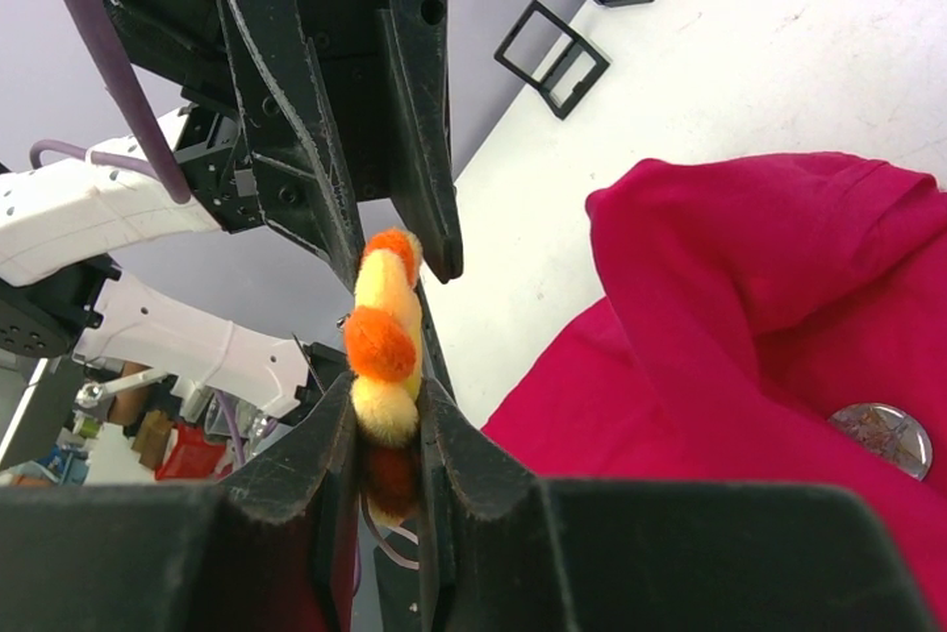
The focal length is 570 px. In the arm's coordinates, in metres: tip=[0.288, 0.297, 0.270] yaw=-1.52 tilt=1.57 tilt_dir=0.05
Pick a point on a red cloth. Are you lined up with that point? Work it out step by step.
Red cloth: pixel (777, 316)
Going straight down, the gripper lands at: (851, 556)
Gap right in the image ≈ 0.032 m (measured in the arm's xy plane; from this camera angle, the point appears left of the landing spot)
Gap up in the image ≈ 0.104 m
Image right, in the arm's axes = (cos(yaw), sin(yaw)) = (cos(-1.52), sin(-1.52)) = (0.051, -0.999)
Image up, in the arm's axes = (-sin(yaw), cos(yaw)) = (0.999, 0.051)
Move = gap right × image right + gap up × image up = 0.032 × (0.051, -0.999) + 0.104 × (0.999, 0.051) = (0.106, -0.027) m
Target = tip + move = (0.288, 0.297) + (0.106, -0.027) = (0.394, 0.270) m
Length of the move = √(0.106² + (-0.027)²) = 0.109 m
Lined up (within 0.02 m)? 0.109 ≥ 0.02, so no
